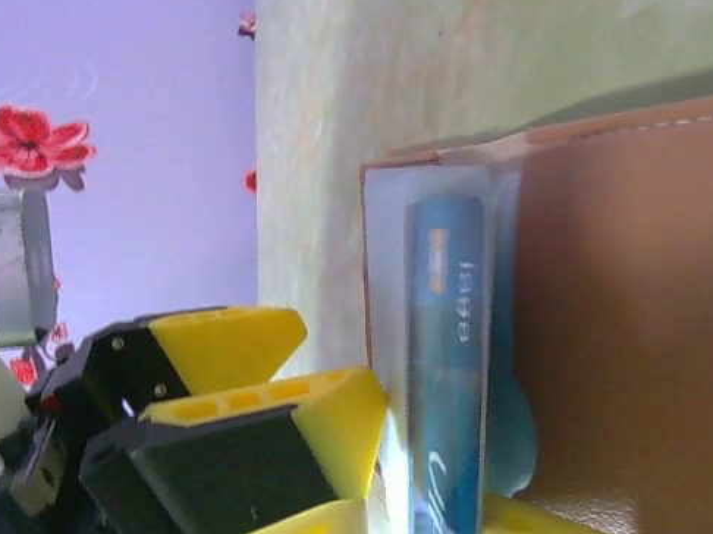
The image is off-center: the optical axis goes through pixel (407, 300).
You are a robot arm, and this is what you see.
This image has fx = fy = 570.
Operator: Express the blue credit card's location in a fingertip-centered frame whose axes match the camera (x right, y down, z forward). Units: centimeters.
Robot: (0.4, -1.7, -0.7)
